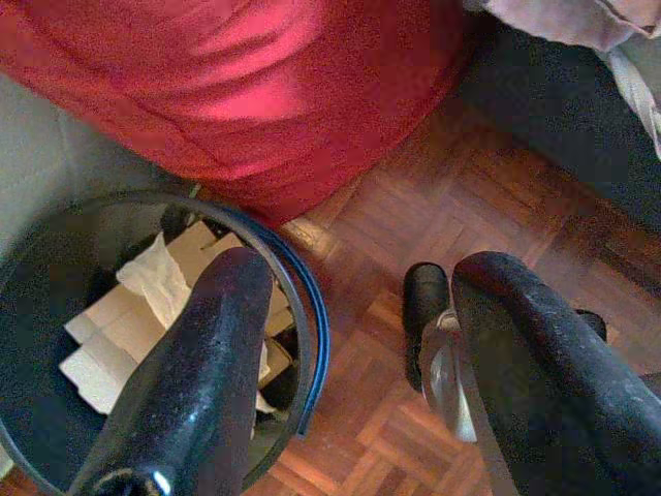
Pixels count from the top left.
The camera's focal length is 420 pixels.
**Depth estimate for pixel (418, 286), please. (in centimetres) Return JSON.**
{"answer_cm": 62.0}

**Estimate how far from the lens the paper-filled bin seen at (63, 309) is. (in centimetres) Return JSON.**
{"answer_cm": 47.1}

**Does pixel (332, 93) appear closer to the camera than pixel (322, 471) in this picture? Return JSON.**
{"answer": true}

**how far the paper-filled bin seen at (63, 309) from the parquet floor seen at (412, 207)
(in centimetres) Return JSON.**
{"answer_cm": 48.7}

**So how far away from us is the parquet floor seen at (412, 207) in this picture, in centimetres? Return JSON.**
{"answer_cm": 64.5}

**Can you estimate how far pixel (322, 471) is from pixel (157, 80), in centimetres? Return JSON.**
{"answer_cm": 61.8}

